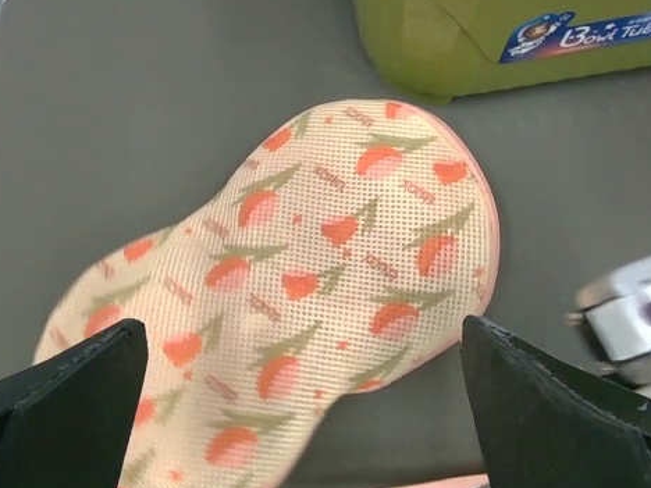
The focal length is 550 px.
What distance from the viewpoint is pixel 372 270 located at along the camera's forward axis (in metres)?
0.321

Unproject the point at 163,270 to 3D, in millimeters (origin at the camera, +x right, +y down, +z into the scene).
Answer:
(-99, 16, 327)

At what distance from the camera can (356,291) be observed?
318 mm

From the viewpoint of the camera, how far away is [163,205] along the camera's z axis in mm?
396

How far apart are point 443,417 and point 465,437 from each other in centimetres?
1.7

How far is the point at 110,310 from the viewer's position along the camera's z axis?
0.321 metres

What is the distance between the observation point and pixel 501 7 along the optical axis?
11.36 inches

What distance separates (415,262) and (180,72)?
24.7 cm

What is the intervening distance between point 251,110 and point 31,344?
0.234 metres

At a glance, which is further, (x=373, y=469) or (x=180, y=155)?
(x=180, y=155)

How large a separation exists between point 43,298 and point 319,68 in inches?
10.51

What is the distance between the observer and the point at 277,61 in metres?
0.426

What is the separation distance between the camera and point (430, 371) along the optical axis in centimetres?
35.1

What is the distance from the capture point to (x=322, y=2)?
44.1cm

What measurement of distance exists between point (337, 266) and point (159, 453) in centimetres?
14.4

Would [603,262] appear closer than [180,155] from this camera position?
Yes

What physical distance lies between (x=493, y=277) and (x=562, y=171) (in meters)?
0.111

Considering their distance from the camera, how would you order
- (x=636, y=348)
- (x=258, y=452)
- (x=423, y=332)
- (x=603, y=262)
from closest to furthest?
(x=636, y=348) → (x=258, y=452) → (x=423, y=332) → (x=603, y=262)

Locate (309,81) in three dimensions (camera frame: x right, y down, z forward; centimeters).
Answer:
(-1.3, -12.4, 41.9)

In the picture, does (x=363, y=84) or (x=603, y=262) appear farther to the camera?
(x=363, y=84)

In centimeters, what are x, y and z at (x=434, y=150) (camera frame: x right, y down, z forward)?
(6.8, -5.8, 34.7)

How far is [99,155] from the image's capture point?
41.2 centimetres

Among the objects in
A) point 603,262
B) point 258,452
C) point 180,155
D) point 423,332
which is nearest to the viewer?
point 258,452
